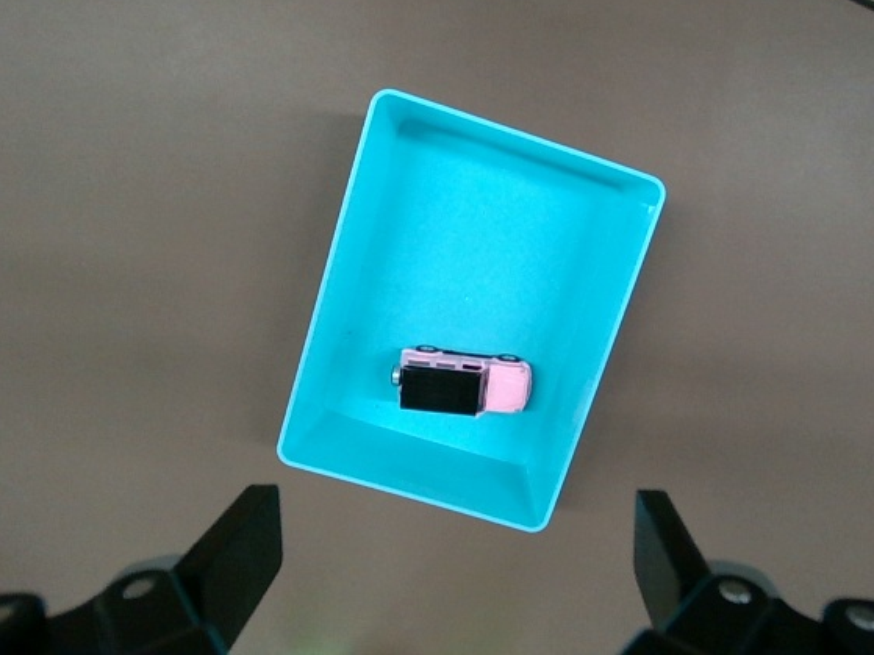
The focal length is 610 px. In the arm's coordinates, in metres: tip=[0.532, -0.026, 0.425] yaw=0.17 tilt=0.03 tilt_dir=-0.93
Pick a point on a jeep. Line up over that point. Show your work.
Jeep: pixel (465, 385)
Going straight down, the gripper lands at: (480, 280)
Error right in the image ≈ -0.015 m
Error up in the image ≈ -0.091 m
Image right, in the arm's axes = (cos(yaw), sin(yaw)) = (cos(0.17), sin(0.17)) = (0.986, 0.169)
Image up, in the arm's axes = (-sin(yaw), cos(yaw)) = (-0.169, 0.986)
Move = error right × image right + error up × image up = -0.015 × (0.986, 0.169) + (-0.091) × (-0.169, 0.986) = (0.001, -0.092) m
Goal = tip + move = (0.532, -0.026) + (0.001, -0.092) = (0.533, -0.118) m
Distance to move = √(0.001² + (-0.092)²) = 0.092 m
Lined up before the move (within 0.02 m)? 0.092 ≥ 0.02, so no
